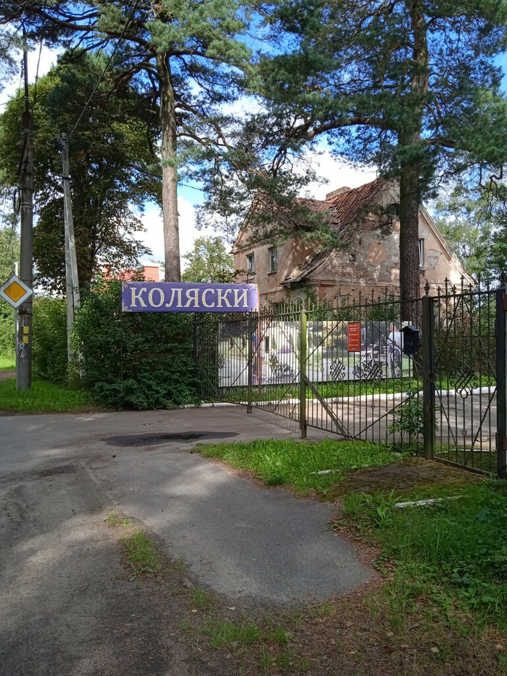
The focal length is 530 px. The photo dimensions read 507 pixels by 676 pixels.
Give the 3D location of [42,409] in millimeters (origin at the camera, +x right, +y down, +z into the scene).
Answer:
(-4967, 1687, 12469)

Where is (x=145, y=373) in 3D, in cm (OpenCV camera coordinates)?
(-266, 89, 1305)

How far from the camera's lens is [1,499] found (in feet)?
19.2

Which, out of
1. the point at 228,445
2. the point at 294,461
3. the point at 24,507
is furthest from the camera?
the point at 228,445

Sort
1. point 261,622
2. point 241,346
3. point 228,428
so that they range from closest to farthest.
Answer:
point 261,622 < point 228,428 < point 241,346

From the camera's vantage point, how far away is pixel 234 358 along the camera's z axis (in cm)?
1300

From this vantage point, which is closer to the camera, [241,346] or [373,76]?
[241,346]

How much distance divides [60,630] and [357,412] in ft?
29.5

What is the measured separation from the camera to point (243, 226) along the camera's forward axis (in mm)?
19547

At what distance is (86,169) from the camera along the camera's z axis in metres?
26.3

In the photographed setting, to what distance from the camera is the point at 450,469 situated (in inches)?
250

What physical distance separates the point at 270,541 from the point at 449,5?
1485 centimetres

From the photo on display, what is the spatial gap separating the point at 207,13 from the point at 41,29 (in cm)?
597

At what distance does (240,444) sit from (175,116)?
47.2 ft

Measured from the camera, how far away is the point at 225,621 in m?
3.22

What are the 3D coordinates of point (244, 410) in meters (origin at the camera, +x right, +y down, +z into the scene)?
(-0.22, 1.76, 12.89)

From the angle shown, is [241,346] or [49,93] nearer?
[241,346]

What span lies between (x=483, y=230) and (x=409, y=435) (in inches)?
1402

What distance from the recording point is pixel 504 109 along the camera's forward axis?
13.9 meters

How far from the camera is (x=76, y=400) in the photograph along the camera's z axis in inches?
513

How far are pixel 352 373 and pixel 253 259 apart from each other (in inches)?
968

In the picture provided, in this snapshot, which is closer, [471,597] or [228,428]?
[471,597]

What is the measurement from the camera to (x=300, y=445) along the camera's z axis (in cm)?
775
